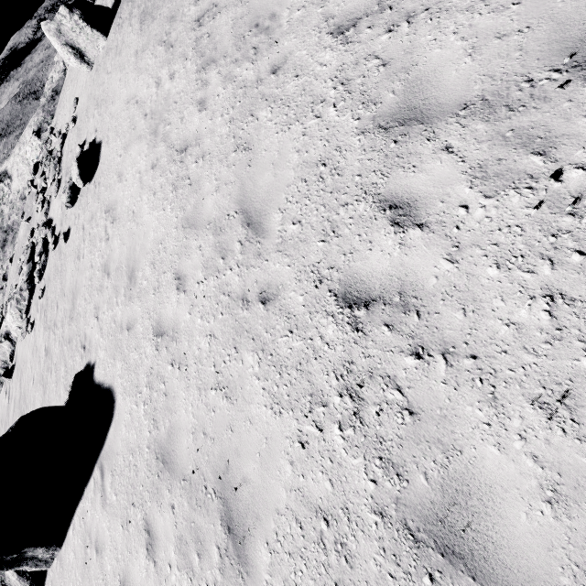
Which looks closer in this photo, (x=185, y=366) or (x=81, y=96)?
(x=185, y=366)

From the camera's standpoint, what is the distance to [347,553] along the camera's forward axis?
2.75 m

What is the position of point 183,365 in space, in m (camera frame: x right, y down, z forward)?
(-1.86, 1.23, 4.97)

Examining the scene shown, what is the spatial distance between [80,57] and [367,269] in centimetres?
2098

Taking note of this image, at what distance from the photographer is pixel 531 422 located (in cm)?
222

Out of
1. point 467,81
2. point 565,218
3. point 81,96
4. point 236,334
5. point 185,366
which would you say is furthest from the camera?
point 81,96

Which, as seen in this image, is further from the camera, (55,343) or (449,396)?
(55,343)

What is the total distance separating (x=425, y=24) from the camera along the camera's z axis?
11.7 ft

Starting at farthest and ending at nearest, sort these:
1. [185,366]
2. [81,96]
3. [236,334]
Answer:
[81,96] → [185,366] → [236,334]

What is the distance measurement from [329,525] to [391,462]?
945mm

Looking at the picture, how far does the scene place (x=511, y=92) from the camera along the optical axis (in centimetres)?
284

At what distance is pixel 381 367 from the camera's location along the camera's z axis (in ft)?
9.65

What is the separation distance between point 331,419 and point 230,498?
1866 millimetres

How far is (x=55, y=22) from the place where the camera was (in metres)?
14.3

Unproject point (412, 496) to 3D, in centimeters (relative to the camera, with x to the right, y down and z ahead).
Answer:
(103, 176, 254)

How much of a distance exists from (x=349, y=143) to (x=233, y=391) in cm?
369

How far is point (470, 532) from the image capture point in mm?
2271

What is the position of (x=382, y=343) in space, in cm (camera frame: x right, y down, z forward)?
(91, 52, 299)

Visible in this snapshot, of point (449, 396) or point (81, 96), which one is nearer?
point (449, 396)

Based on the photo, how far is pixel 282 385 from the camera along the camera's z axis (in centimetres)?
362

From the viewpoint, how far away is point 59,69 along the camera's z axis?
90.3 feet

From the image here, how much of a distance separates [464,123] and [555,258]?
1652 millimetres

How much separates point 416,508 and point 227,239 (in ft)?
14.1
